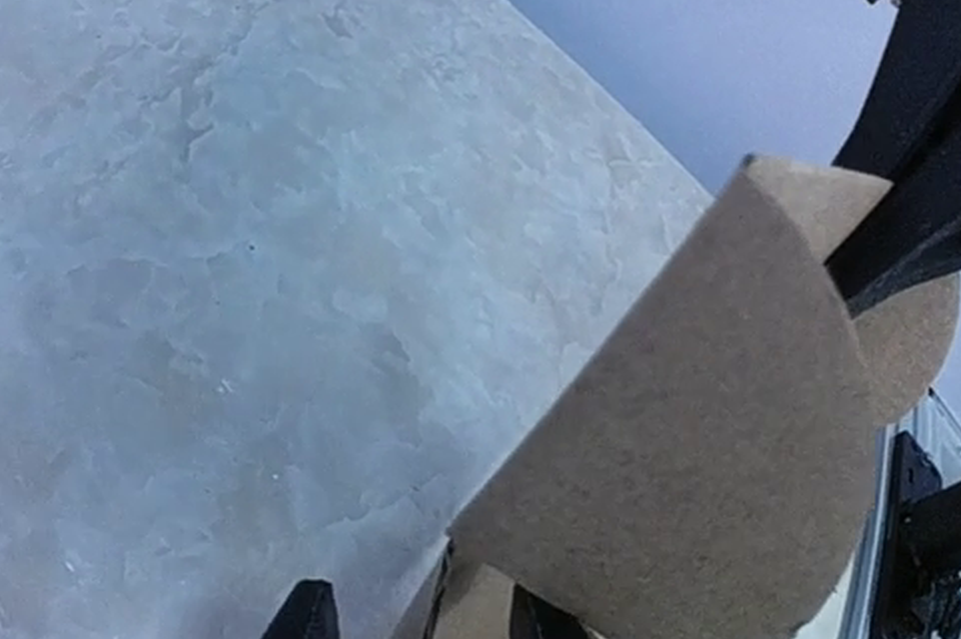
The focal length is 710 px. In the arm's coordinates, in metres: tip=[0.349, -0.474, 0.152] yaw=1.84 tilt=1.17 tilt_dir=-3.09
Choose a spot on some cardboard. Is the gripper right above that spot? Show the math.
Cardboard: at (684, 500)
Where the gripper would land: (422, 605)
Error right in the picture ≈ 0.007 m
Error up in the picture ≈ 0.002 m
Picture right, in the arm's axes = (cos(yaw), sin(yaw)) = (cos(1.84), sin(1.84)) = (-0.266, 0.964)
Picture up, in the arm's axes = (-sin(yaw), cos(yaw)) = (-0.964, -0.266)
Move = error right × picture right + error up × picture up = 0.007 × (-0.266, 0.964) + 0.002 × (-0.964, -0.266) = (-0.004, 0.006) m
Target = tip + move = (0.349, -0.474) + (-0.004, 0.006) = (0.345, -0.468) m
Length of the move = √((-0.004)² + 0.006²) = 0.007 m
Lined up (within 0.02 m)? 0.007 < 0.02, so yes
